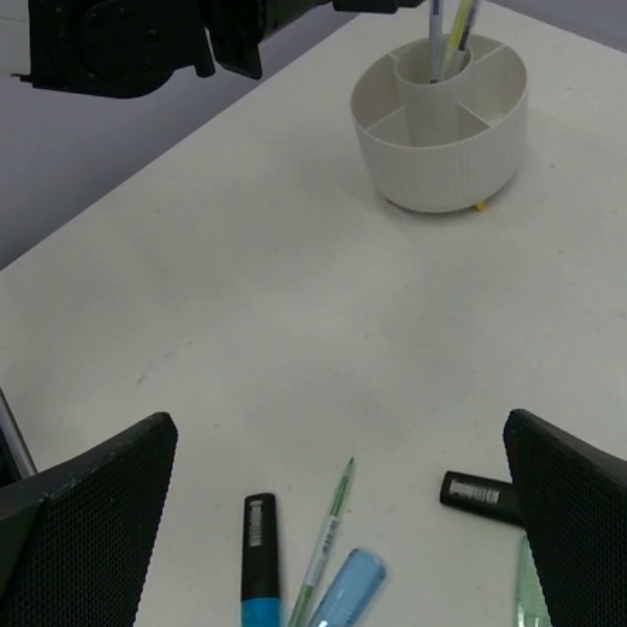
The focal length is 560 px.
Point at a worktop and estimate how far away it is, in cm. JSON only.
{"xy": [235, 280], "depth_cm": 53.7}
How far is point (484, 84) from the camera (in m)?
0.467
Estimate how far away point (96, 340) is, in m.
0.541
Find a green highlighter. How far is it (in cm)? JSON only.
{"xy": [530, 613], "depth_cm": 33.4}
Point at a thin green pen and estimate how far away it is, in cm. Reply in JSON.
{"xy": [323, 556], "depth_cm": 38.4}
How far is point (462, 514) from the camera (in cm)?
38.1
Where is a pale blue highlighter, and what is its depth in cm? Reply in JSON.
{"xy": [341, 609], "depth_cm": 35.7}
